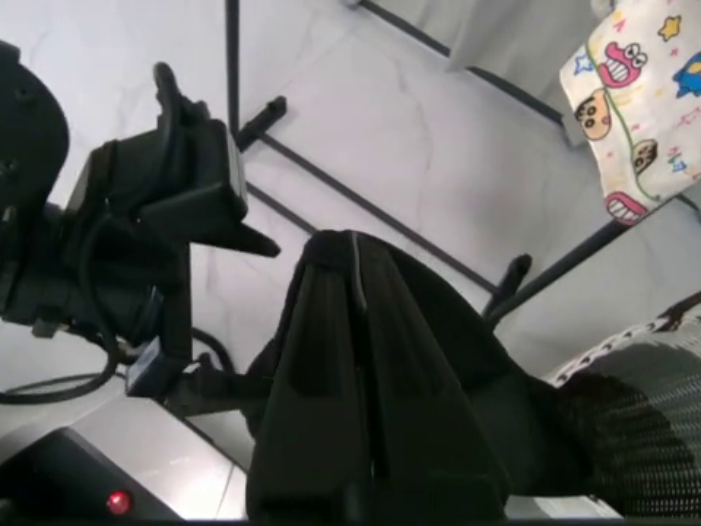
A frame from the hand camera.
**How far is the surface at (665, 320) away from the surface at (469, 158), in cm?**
Approx. 74.8 centimeters

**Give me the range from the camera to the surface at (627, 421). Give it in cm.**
Approx. 93.6 centimeters

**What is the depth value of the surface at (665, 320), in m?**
Approx. 0.622 meters

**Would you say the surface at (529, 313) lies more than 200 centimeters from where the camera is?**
No

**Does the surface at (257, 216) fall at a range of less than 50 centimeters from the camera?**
No

